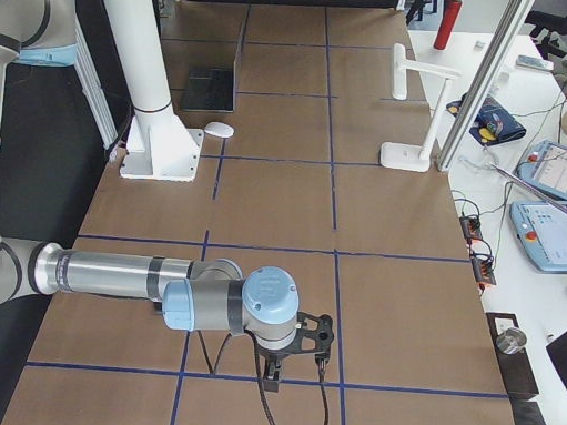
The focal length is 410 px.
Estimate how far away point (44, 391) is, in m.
1.002
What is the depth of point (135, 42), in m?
1.096
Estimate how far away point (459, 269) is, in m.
1.201
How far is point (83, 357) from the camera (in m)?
1.050
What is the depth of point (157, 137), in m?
1.341
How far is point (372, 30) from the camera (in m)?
2.038
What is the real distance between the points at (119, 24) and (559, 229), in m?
1.542
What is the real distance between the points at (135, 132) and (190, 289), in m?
1.008
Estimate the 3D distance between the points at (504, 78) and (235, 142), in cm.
140.1
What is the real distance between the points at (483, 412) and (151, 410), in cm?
78.8
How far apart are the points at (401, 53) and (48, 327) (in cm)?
129.1
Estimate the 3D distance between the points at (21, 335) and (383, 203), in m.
1.178
